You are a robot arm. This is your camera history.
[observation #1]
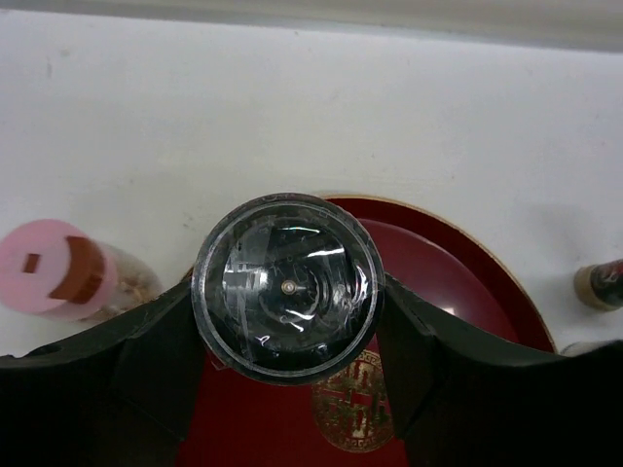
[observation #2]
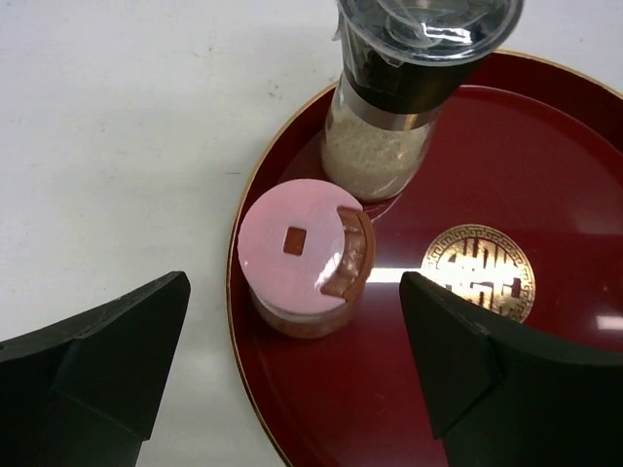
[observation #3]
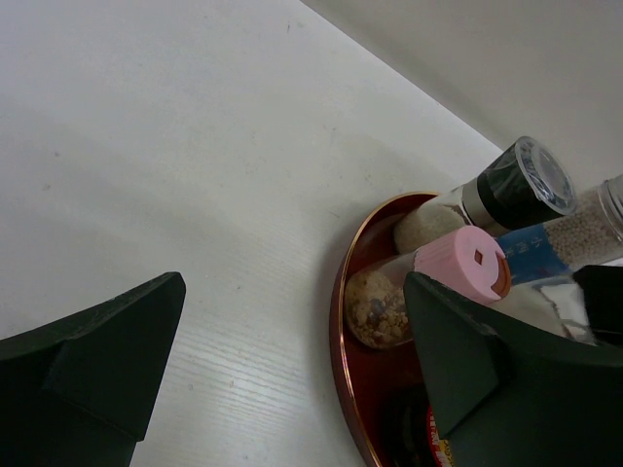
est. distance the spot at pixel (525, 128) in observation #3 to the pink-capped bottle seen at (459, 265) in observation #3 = 47 centimeters
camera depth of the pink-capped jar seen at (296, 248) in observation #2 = 13 centimeters
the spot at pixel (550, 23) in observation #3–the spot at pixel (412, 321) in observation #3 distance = 48 centimeters
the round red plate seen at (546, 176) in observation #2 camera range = 25 centimeters
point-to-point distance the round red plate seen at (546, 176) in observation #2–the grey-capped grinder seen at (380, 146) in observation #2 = 14 centimeters
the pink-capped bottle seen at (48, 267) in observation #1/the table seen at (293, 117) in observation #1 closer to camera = the pink-capped bottle
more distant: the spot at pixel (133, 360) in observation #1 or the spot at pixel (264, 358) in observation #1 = the spot at pixel (264, 358) in observation #1
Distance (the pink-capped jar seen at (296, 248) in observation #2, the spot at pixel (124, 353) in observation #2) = 6 centimeters
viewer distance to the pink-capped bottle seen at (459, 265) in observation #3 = 21 centimeters
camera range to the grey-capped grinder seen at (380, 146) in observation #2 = 18 centimeters
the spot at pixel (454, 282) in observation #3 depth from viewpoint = 21 centimeters
